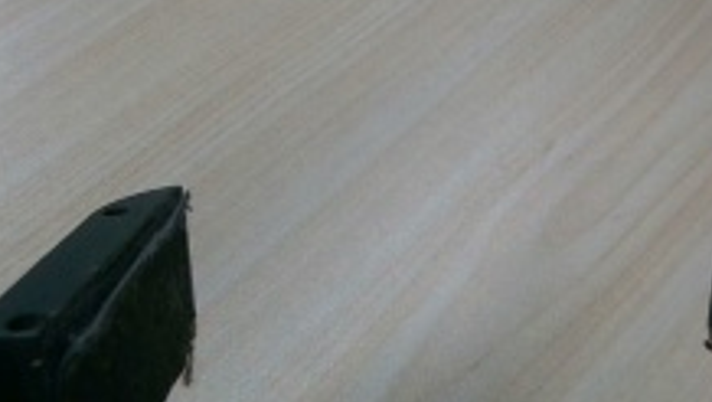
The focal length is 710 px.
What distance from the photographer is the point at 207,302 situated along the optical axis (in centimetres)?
14.8

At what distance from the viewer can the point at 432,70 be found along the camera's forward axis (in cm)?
18.0

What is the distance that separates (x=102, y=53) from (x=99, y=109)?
19mm

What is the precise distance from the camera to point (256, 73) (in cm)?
18.1

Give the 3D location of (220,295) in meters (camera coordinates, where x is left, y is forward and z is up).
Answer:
(0.028, 0.148, -0.019)

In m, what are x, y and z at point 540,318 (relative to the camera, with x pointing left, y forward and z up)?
(-0.038, 0.144, -0.024)

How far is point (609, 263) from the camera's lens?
0.494 ft

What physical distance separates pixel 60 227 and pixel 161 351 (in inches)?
3.08

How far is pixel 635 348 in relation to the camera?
0.461 ft

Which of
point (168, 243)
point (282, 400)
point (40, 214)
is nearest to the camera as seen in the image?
point (168, 243)

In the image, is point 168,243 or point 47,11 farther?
point 47,11

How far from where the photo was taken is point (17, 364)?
2.58 inches

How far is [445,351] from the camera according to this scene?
14.1 centimetres

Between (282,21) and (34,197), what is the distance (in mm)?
76

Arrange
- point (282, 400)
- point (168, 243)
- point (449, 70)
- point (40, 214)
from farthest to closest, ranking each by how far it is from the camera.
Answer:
1. point (449, 70)
2. point (40, 214)
3. point (282, 400)
4. point (168, 243)

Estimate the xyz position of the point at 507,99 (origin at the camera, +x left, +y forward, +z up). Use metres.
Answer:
(-0.038, 0.174, 0.025)

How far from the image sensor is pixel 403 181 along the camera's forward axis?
6.40 inches

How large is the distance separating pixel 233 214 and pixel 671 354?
0.316 ft

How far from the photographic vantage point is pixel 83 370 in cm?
7.0

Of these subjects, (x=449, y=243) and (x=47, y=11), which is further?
(x=47, y=11)

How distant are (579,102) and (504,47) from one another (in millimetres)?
25

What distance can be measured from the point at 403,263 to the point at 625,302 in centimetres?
4.7

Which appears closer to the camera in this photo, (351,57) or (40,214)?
(40,214)
